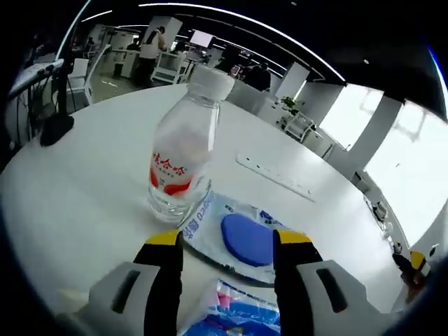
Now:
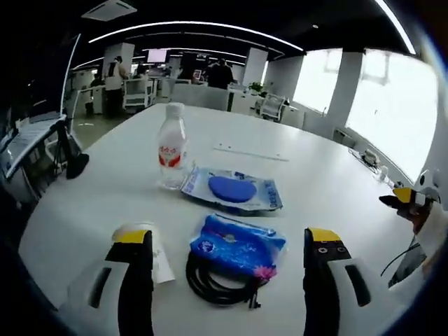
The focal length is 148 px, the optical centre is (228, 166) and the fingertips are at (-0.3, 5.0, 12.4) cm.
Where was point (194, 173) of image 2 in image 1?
[205, 203]
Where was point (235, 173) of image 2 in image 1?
[261, 212]
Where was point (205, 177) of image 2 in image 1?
[219, 211]
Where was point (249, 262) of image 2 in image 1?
out of view
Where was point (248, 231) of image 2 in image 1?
[263, 321]
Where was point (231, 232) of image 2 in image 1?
[239, 322]
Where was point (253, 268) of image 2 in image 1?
out of view
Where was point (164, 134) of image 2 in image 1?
[170, 126]
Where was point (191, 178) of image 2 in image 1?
[198, 211]
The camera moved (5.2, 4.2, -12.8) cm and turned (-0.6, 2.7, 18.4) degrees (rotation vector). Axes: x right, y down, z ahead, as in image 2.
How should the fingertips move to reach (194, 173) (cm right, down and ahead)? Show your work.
Same point in image 1: (205, 203)
Lens distortion: small
Without the rotation = (205, 203) rotated by (0.6, -2.7, -18.4) degrees = (211, 208)
Parallax in y = 208 − 173 = 35 px
Pixels from centre = 208 − 166 = 42 px
Depth = (focal length × move down − pixels from centre × move ahead) / parallax = (148 × 4.2 − 42 × (-12.8)) / 35 = (621.6 − (-537.6)) / 35 = 1159.2 / 35 = 33.1 cm
Right of the camera ≈ -7.6 cm
Down from the camera ≈ 1.8 cm
From the fingertips = (right, down, depth) − fingertips = (-7.6, 1.8, 33.1) − (-0.3, 5.0, 12.4) = (-7.3, -3.2, 20.7) cm
Between the fingers? no
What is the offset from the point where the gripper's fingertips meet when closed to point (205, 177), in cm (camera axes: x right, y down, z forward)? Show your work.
Same point in image 1: (219, 211)
Lens distortion: small
Without the rotation = (219, 211) rotated by (0.6, -2.7, -18.4) degrees = (227, 211)
Parallax in y = 211 − 177 = 34 px
Pixels from centre = 211 − 166 = 45 px
Depth = (focal length × move down − pixels from centre × move ahead) / parallax = (148 × 4.2 − 45 × (-12.8)) / 34 = (621.6 − (-576)) / 34 = 1197.6 / 34 = 35.2 cm
Right of the camera = (x − centre x) × depth / focal length = (205 − 228) × 35.2 / 148 = -5.5 cm
Down from the camera = (y − centre y) × depth / focal length = (177 − 166) × 35.2 / 148 = 2.6 cm
From the fingertips = (right, down, depth) − fingertips = (-5.5, 2.6, 35.2) − (-0.3, 5.0, 12.4) = (-5.2, -2.4, 22.8) cm
Between the fingers? no
